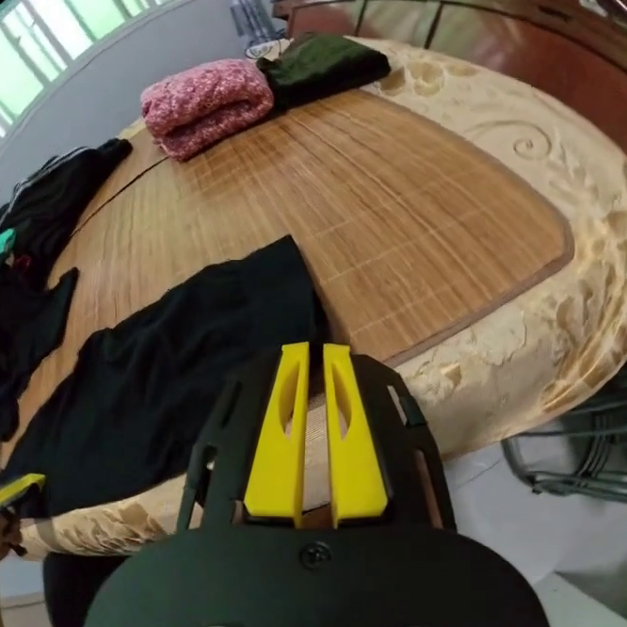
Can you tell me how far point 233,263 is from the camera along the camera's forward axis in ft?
1.23

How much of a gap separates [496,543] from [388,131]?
132.1 centimetres

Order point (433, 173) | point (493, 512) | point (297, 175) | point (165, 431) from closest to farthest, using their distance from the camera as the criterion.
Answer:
point (165, 431) → point (433, 173) → point (297, 175) → point (493, 512)

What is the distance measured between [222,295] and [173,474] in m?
0.25

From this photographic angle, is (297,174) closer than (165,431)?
No

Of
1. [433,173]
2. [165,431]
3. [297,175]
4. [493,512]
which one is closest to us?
[165,431]

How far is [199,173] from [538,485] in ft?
4.55

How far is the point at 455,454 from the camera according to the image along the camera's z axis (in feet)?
1.02

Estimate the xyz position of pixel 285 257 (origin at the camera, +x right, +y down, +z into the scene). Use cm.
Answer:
(-3.7, -7.5, 34.9)

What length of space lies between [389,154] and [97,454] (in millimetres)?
752

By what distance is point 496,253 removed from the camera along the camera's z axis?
30.7cm

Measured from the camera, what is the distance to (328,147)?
51.4 centimetres

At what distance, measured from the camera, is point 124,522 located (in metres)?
0.26

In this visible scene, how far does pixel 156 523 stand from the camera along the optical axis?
0.860ft

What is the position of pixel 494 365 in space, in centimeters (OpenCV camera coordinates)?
(20.7, 5.3, 25.4)

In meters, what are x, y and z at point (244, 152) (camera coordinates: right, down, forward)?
(-0.170, -0.404, 0.589)

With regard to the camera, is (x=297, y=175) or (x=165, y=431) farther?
(x=297, y=175)

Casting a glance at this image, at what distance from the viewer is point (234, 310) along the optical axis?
331mm

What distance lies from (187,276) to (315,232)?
0.23m

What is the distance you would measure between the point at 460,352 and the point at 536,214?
0.28 metres

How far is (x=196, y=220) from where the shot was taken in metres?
0.50

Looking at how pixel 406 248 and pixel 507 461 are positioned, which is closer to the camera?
pixel 406 248

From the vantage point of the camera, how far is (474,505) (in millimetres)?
664
